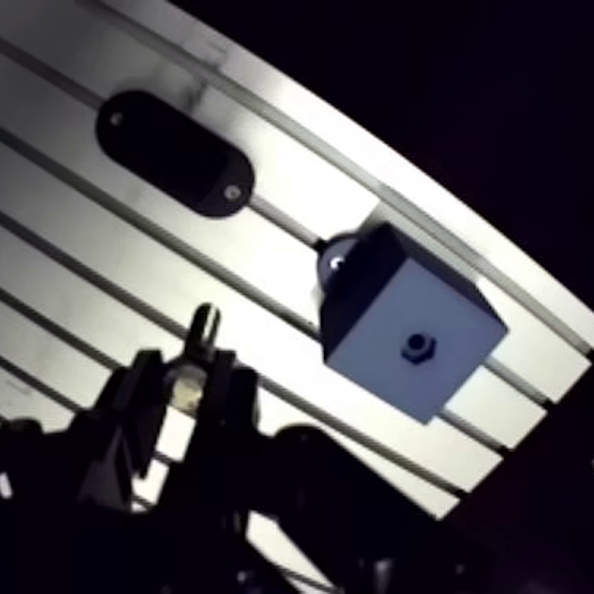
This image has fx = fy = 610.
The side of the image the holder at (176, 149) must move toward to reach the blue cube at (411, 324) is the right.
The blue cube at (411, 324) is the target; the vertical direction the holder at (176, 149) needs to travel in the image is down.
